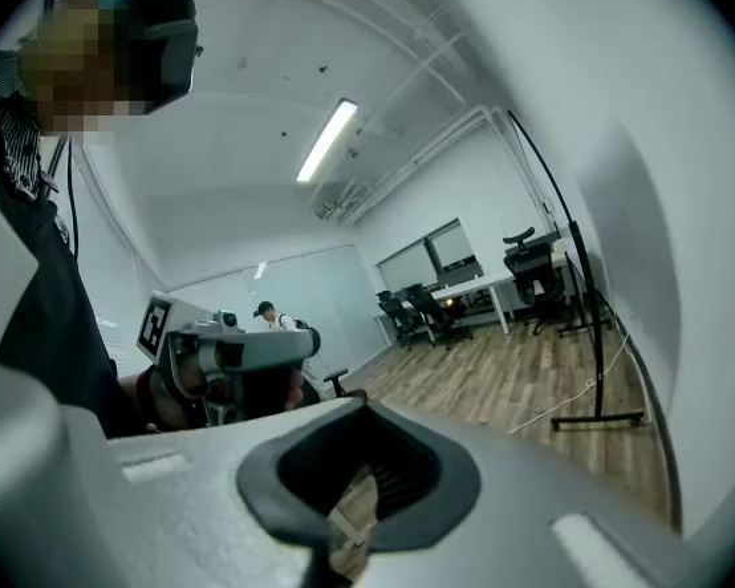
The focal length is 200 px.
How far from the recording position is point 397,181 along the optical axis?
3206 mm

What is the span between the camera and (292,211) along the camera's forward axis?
3770 mm

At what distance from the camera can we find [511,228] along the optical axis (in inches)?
95.06

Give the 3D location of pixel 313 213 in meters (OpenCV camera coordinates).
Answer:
(-1.141, -1.736, 4.056)

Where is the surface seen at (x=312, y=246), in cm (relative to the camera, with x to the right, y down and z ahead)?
(-108.6, -95.0, 384.1)

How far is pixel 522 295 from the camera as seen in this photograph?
2034 mm

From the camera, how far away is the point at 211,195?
2838 mm

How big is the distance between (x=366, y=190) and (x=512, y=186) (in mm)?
2514

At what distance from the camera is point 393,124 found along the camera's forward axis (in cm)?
268.0

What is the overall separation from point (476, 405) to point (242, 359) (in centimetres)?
185.2

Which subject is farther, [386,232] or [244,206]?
[386,232]

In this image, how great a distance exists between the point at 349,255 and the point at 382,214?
3.664 feet

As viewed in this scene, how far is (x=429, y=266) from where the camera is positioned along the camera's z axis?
3.782 metres

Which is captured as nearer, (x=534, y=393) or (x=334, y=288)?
(x=534, y=393)

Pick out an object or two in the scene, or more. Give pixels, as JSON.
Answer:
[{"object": "trailing cable", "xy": [553, 408]}]

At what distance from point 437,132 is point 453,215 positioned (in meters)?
1.299

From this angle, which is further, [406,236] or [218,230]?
[406,236]

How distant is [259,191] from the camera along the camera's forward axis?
134.12 inches
